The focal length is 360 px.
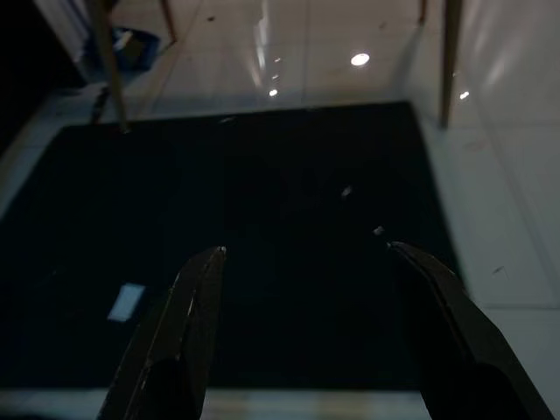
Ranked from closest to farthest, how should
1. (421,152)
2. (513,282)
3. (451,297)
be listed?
(451,297) → (513,282) → (421,152)

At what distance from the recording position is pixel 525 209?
2.860 feet

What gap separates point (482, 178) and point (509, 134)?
192 mm

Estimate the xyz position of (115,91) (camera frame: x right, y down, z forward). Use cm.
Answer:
(-52.2, -36.3, 113.0)

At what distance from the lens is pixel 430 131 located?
1.057m

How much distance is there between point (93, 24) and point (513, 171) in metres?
1.180

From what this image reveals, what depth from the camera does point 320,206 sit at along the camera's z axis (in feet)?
3.086

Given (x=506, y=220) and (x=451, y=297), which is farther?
(x=506, y=220)

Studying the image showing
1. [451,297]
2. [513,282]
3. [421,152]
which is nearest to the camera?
[451,297]

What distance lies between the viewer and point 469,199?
90.6 centimetres

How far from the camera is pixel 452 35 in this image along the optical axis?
885mm

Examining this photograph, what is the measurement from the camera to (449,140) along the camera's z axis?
1030mm

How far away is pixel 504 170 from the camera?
37.18 inches

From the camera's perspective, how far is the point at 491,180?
93.0 centimetres

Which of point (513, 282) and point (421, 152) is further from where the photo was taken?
point (421, 152)

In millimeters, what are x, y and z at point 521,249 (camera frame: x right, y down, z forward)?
(543, 97, 820)

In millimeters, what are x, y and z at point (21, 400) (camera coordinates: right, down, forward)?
(-572, 424, 801)

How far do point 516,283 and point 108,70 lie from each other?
1206 millimetres

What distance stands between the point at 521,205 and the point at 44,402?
3.883 feet

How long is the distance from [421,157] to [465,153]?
0.122m

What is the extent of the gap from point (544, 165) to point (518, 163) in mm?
59

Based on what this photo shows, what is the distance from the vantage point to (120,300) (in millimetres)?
873

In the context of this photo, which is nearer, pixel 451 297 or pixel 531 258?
pixel 451 297
